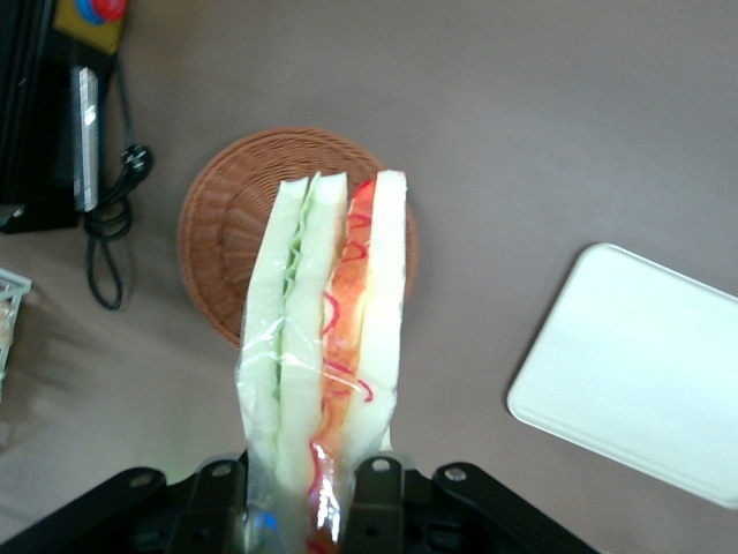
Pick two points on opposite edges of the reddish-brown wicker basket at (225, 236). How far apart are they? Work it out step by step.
Physical size ~ 26.2 cm
Edge pixels: (190, 293), (325, 131)
Apparent size = sqrt((325 - 190)**2 + (293 - 131)**2) = 211 px
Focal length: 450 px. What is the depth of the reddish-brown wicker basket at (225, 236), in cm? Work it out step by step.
Depth = focal length * physical size / apparent size = 450 * 26.2 / 211 = 55.9 cm
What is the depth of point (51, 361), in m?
0.661
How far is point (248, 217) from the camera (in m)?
0.583
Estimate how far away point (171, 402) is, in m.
0.661
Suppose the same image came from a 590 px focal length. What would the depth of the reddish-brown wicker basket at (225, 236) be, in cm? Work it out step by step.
Depth = focal length * physical size / apparent size = 590 * 26.2 / 211 = 73.3 cm
